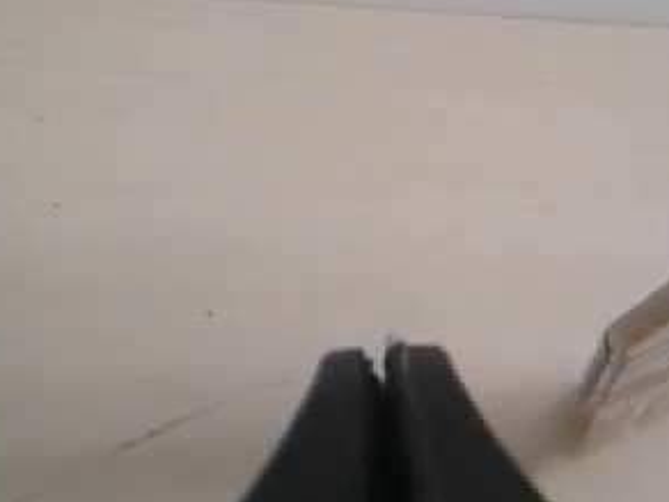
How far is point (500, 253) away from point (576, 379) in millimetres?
79

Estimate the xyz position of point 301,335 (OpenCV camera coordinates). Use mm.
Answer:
(-12, 32, 434)

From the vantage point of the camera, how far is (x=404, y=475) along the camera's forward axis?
0.09 meters

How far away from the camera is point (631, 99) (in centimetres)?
62.1

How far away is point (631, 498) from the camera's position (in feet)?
1.26

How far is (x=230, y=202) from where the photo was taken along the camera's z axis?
1.643 ft

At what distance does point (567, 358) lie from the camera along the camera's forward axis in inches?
17.27

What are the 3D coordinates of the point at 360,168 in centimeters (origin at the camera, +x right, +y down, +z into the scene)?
(1.3, -3.9, 53.6)

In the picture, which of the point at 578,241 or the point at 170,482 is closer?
the point at 170,482

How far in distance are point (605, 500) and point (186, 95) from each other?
30.2 cm

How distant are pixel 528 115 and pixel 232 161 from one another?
0.550 ft

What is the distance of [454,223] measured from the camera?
0.51m

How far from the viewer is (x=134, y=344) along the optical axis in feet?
1.39

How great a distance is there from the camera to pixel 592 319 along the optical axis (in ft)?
1.51

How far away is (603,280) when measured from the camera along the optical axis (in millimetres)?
482

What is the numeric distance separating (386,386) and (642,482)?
1.006ft

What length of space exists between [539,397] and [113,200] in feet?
0.66

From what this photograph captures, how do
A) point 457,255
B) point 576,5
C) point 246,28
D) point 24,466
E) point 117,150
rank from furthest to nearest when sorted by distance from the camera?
point 576,5
point 246,28
point 117,150
point 457,255
point 24,466

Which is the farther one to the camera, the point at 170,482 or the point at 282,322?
the point at 282,322

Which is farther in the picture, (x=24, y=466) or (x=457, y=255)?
(x=457, y=255)

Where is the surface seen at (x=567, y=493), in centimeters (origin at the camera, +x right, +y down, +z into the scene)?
(7.7, 8.0, 38.3)

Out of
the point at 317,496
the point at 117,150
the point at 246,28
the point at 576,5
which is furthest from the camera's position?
the point at 576,5
